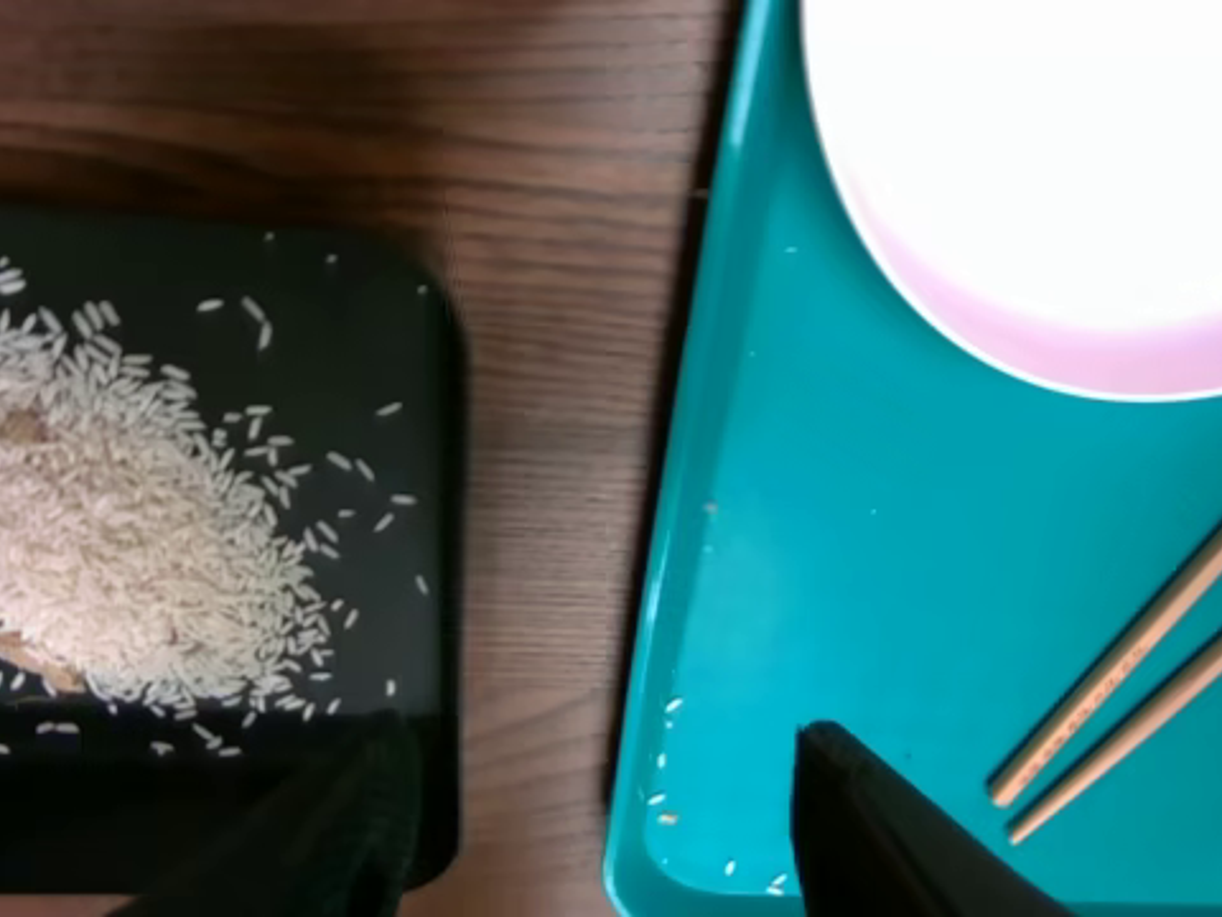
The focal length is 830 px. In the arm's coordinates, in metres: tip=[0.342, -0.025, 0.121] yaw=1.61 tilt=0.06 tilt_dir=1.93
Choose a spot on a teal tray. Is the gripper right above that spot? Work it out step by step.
Teal tray: pixel (930, 520)
Spot straight below the gripper: (578, 380)
Gap right in the image: about 0.099 m
Gap up in the image: about -0.043 m
Image right, in the arm's axes = (cos(yaw), sin(yaw)) = (cos(1.61), sin(1.61)) = (-0.039, 0.999)
Image up, in the arm's axes = (-sin(yaw), cos(yaw)) = (-0.999, -0.039)
Move = gap right * image right + gap up * image up = 0.099 * (-0.039, 0.999) + (-0.043) * (-0.999, -0.039) = (0.039, 0.101) m
Goal = tip + move = (0.342, -0.025) + (0.039, 0.101) = (0.381, 0.076) m
Distance to move = sqrt(0.039^2 + 0.101^2) = 0.108 m
Lined up (within 0.02 m)? 0.108 >= 0.02, so no
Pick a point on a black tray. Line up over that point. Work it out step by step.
Black tray: pixel (77, 816)
Spot straight below the gripper: (578, 380)
Gap right in the image: about -0.151 m
Gap up in the image: about -0.129 m
Image right, in the arm's axes = (cos(yaw), sin(yaw)) = (cos(1.61), sin(1.61)) = (-0.039, 0.999)
Image up, in the arm's axes = (-sin(yaw), cos(yaw)) = (-0.999, -0.039)
Move = gap right * image right + gap up * image up = -0.151 * (-0.039, 0.999) + (-0.129) * (-0.999, -0.039) = (0.135, -0.146) m
Goal = tip + move = (0.342, -0.025) + (0.135, -0.146) = (0.477, -0.171) m
Distance to move = sqrt(0.135^2 + (-0.146)^2) = 0.199 m
Lined up before the move (within 0.02 m)? 0.199 >= 0.02, so no
